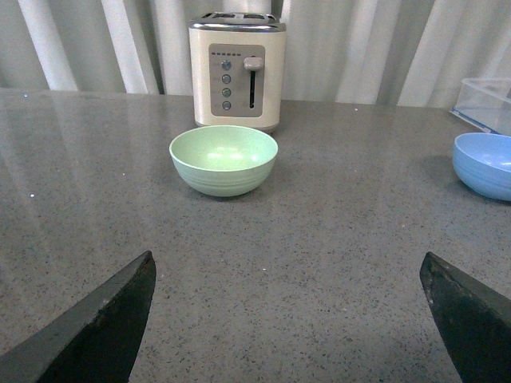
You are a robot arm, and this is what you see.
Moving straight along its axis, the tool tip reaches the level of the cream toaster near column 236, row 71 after 44.5 cm.
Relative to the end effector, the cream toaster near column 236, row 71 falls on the left.
